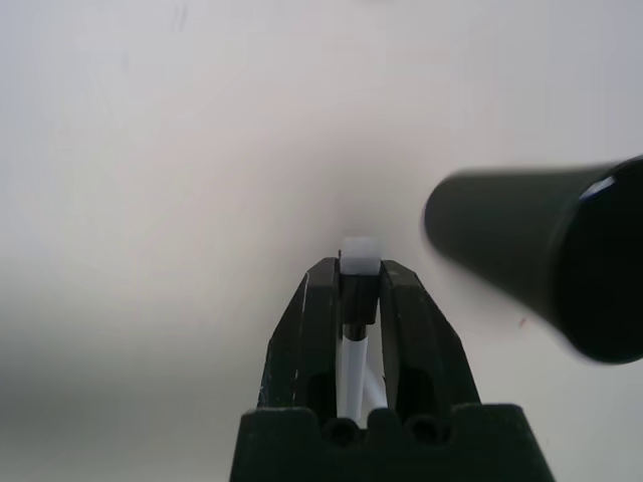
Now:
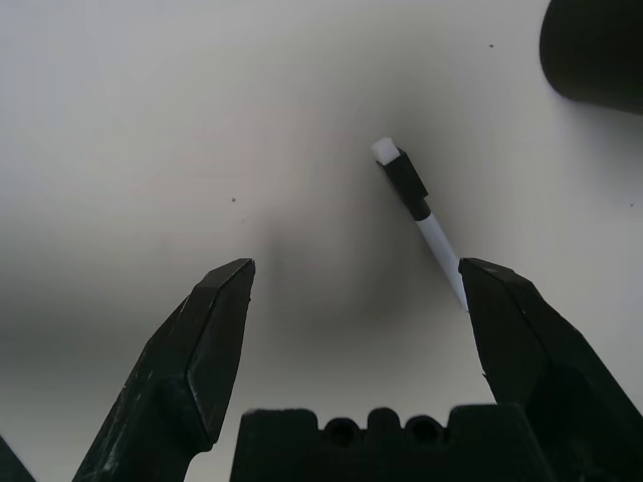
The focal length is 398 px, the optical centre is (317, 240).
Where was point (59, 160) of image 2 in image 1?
[45, 286]
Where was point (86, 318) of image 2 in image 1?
[37, 418]
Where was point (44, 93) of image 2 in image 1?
[45, 240]
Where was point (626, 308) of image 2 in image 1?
hidden
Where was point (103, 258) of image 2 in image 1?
[64, 364]
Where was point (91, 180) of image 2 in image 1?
[67, 302]
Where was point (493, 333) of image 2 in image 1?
on the gripper
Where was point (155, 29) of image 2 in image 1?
[133, 202]
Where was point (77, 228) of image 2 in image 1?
[47, 339]
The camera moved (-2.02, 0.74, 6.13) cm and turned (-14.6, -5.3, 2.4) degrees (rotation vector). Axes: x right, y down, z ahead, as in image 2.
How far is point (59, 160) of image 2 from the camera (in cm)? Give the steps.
Same point in image 1: (45, 286)
Lens distortion: small
With the camera's turn undone = (45, 286) rotated by (14.6, 5.3, -2.4) degrees = (96, 194)
Parallax in x = 96 - 59 = 37 px
Pixels from centre = 96 - 317 = -221 px
Depth = (focal length · move right - pixels from centre · move ahead) / parallax = (398 · (-2.02) - (-221) · 6.13) / 37 = (-803.96 - (-1354.73)) / 37 = 550.77 / 37 = 14.9 cm
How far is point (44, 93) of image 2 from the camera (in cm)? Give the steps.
Same point in image 1: (45, 240)
Lens distortion: small
With the camera's turn undone = (45, 240) rotated by (14.6, 5.3, -2.4) degrees = (87, 150)
Parallax in y = 150 - 93 = 57 px
Pixels from centre = 150 - 240 = -90 px
Depth = (focal length · move down - pixels from centre · move ahead) / parallax = (398 · 0.74 - (-90) · 6.13) / 57 = (294.52 - (-551.7)) / 57 = 846.22 / 57 = 14.8 cm
